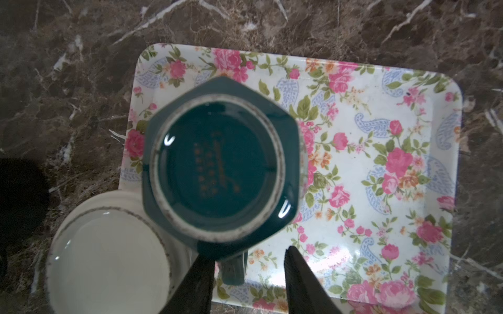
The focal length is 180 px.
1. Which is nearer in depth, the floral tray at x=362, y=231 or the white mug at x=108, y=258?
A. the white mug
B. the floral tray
A.
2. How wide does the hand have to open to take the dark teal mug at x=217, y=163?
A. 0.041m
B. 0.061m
B.
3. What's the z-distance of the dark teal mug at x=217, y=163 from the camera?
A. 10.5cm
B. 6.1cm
B.
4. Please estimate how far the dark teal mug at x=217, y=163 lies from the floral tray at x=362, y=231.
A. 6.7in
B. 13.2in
A.
